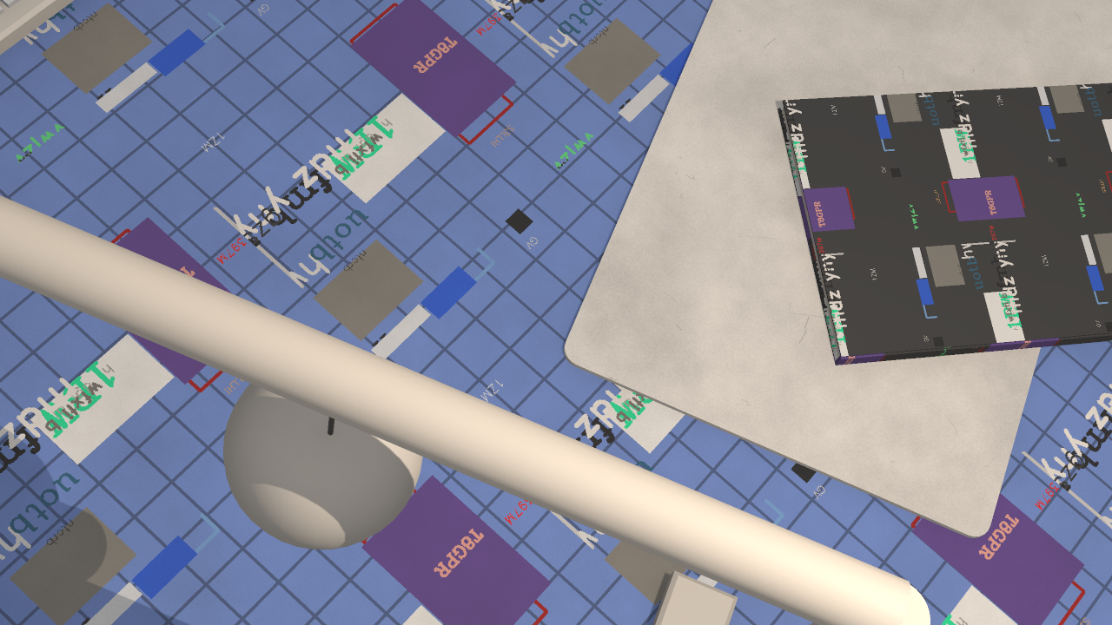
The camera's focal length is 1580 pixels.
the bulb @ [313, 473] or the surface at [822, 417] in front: The bulb @ [313, 473]
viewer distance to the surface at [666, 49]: 0.801 m
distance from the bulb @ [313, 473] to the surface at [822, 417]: 0.361 m
